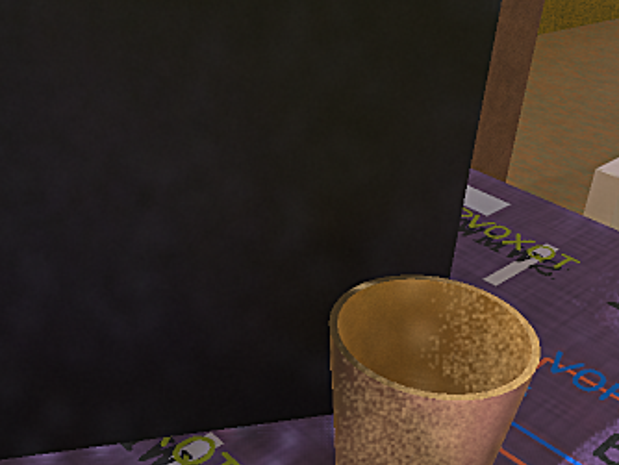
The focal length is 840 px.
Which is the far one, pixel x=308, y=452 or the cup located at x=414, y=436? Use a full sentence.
Measured from the camera, the farther of pixel x=308, y=452 and the cup located at x=414, y=436 is pixel x=308, y=452.

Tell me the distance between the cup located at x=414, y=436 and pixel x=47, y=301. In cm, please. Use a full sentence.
The distance of the cup located at x=414, y=436 from pixel x=47, y=301 is about 15.1 centimetres.

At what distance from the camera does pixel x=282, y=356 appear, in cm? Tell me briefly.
The camera sees pixel x=282, y=356 at a depth of 37.5 centimetres.

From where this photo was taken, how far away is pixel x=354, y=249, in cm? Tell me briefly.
The distance between the lens and pixel x=354, y=249 is 35.7 centimetres.

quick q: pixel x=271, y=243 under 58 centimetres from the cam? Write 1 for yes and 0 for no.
1

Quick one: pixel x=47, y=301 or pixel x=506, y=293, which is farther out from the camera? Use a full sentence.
When pixel x=506, y=293 and pixel x=47, y=301 are compared by camera distance, the farther is pixel x=506, y=293.

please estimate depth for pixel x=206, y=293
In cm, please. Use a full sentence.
In this image, the depth of pixel x=206, y=293 is roughly 34.6 centimetres.

